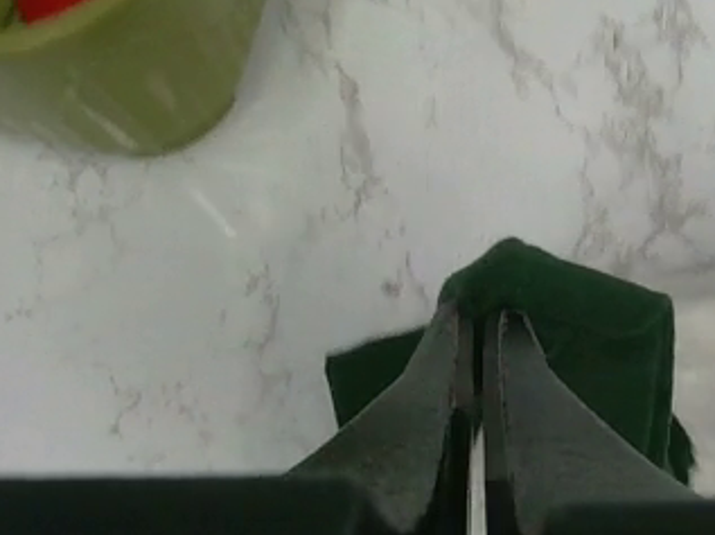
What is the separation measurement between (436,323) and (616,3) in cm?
41.8

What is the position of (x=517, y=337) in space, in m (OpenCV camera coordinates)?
(0.023, 0.010, 0.125)

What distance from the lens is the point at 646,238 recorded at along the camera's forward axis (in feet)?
1.495

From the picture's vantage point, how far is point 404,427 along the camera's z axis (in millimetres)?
94

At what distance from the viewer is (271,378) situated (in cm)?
46.6

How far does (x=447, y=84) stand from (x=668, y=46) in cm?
13.0

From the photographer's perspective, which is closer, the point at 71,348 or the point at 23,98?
the point at 23,98

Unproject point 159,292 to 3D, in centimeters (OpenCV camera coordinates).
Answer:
(-10.3, 1.2, 48.7)

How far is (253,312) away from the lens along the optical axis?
0.477 meters

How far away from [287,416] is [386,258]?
0.312 feet

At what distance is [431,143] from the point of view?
0.487m

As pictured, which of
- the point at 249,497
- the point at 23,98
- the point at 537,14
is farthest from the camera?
the point at 537,14

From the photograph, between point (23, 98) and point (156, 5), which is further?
point (23, 98)

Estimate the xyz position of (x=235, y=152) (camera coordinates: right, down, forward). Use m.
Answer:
(-0.066, -0.064, 0.502)

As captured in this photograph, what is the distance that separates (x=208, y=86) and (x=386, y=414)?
384 mm

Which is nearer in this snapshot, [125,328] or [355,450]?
[355,450]

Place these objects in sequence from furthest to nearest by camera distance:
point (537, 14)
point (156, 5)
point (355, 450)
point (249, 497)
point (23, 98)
point (537, 14)
point (23, 98)
point (156, 5)
point (355, 450)
point (249, 497)

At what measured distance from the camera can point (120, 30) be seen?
0.358 m

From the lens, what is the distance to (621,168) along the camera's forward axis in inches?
18.42

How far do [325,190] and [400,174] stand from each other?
0.136ft

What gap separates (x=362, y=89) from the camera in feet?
1.644

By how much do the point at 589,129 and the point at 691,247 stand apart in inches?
3.37

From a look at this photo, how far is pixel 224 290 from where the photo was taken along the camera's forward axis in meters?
0.483
